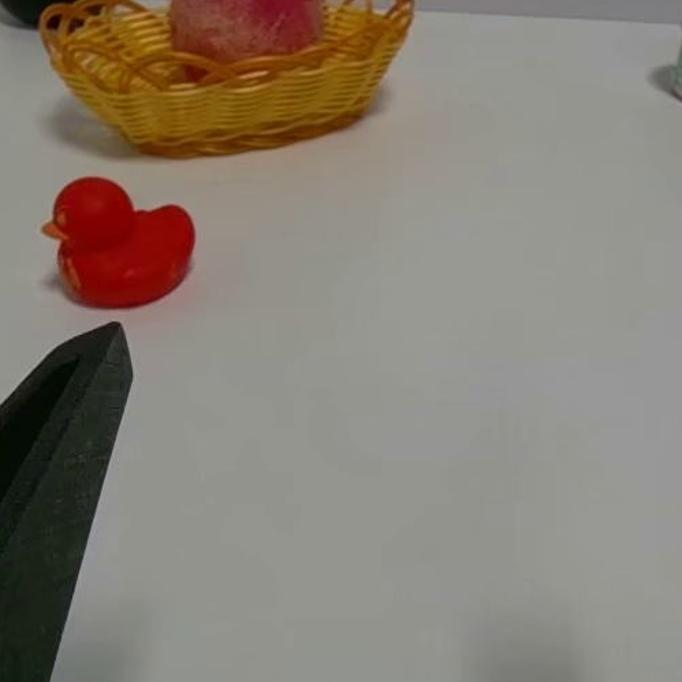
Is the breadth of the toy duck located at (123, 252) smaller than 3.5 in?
Yes
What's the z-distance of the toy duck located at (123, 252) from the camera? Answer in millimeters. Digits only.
314
